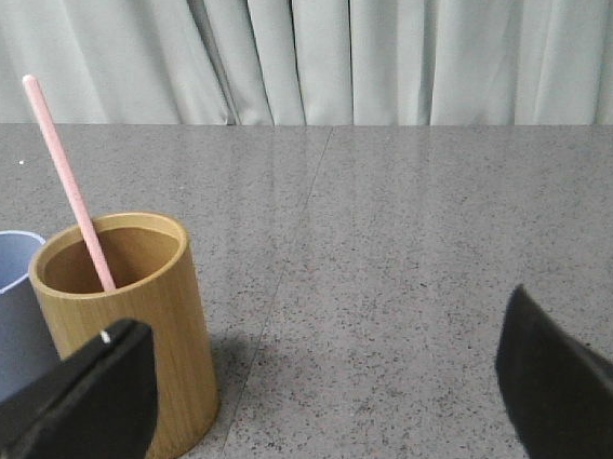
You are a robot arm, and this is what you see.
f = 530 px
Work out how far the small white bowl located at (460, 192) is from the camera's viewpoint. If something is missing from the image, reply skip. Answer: skip
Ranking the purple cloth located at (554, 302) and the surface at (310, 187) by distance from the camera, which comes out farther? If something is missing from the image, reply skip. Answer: skip
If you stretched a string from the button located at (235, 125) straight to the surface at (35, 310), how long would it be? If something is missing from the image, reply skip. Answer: skip
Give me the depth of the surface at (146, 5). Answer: around 73.8 centimeters
